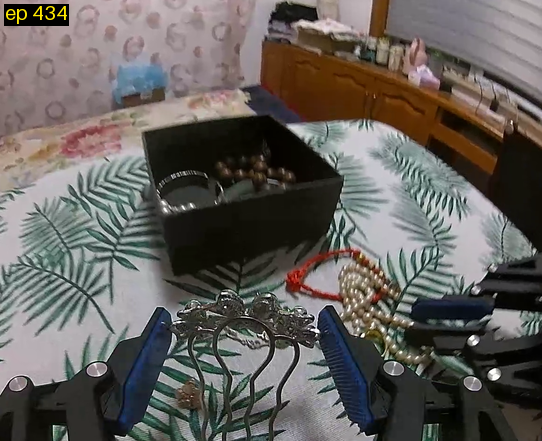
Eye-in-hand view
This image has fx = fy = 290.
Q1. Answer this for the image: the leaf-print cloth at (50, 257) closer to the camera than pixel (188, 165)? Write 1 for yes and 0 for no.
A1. 1

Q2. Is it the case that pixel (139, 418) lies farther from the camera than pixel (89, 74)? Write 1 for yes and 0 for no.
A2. 0

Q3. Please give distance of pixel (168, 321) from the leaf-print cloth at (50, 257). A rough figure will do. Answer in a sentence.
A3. It comes to 0.16 m.

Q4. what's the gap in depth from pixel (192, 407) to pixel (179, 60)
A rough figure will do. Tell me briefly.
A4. About 1.65 m further away.

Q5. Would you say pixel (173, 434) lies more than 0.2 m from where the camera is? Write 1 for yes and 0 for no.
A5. 0

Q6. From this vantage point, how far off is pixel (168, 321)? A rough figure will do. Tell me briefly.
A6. About 0.10 m from the camera.

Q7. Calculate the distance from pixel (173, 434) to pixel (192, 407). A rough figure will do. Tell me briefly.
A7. roughly 0.02 m

